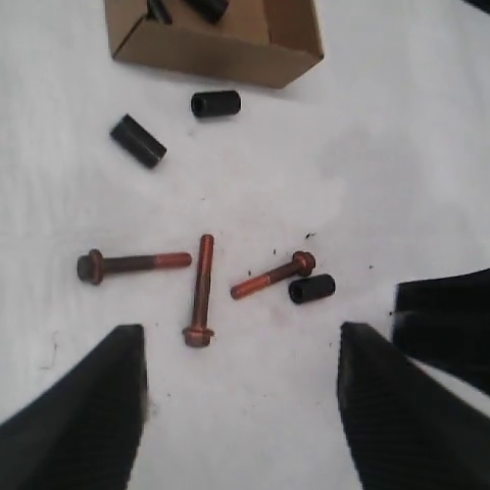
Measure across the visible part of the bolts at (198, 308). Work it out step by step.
Physical span ≈ 6.2 cm
Endpoints: (198, 253), (198, 347)
Span in pixels = 347 - 253 = 94 px
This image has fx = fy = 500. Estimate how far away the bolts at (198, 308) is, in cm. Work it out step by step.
Distance = focal length · physical span / span in pixels = 500 · 6.2 / 94 = 33.0 cm
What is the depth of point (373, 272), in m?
0.435
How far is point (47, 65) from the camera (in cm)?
30.9
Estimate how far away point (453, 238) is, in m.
0.514
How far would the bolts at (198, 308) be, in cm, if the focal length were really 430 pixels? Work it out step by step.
Distance = focal length · physical span / span in pixels = 430 · 6.2 / 94 = 28.4 cm
